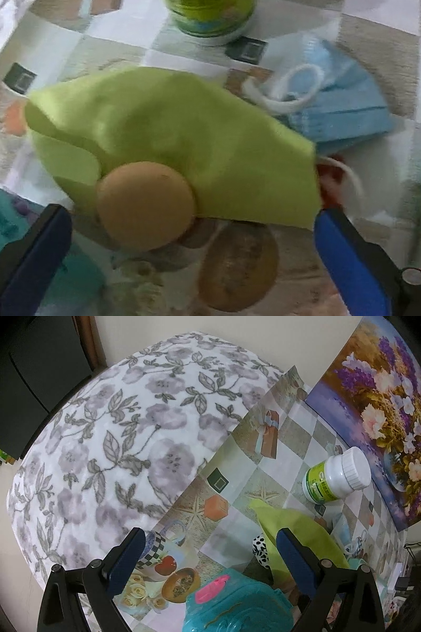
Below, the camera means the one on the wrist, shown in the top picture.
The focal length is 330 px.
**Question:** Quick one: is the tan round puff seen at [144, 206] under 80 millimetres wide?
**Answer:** Yes.

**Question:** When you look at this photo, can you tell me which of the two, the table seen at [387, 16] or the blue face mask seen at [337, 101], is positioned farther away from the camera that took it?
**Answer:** Looks like the table.

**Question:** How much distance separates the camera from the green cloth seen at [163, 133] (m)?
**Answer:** Roughly 0.163 metres.

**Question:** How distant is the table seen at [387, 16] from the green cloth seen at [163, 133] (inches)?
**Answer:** ~6.9 inches

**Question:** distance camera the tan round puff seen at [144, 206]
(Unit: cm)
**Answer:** Roughly 14.9 centimetres from the viewpoint.

